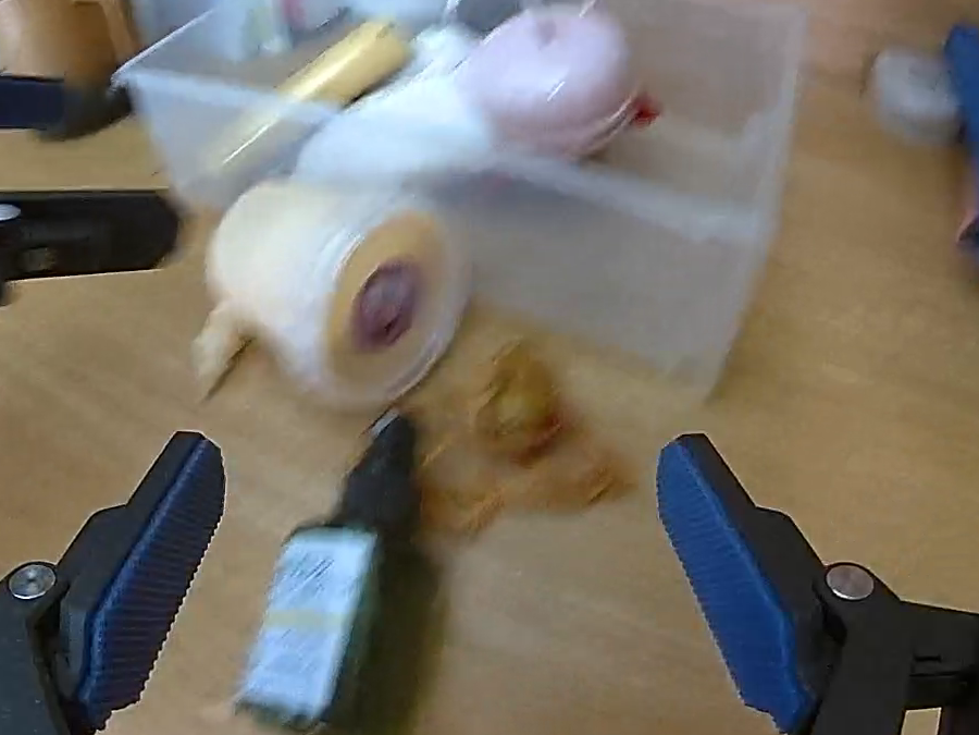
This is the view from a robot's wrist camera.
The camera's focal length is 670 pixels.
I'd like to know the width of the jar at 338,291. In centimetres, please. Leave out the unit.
6.3

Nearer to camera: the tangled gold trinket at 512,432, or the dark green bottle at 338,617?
dark green bottle

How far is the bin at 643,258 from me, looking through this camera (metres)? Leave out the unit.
0.184

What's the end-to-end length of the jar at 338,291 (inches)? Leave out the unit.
3.6

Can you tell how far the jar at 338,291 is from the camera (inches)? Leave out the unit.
7.2

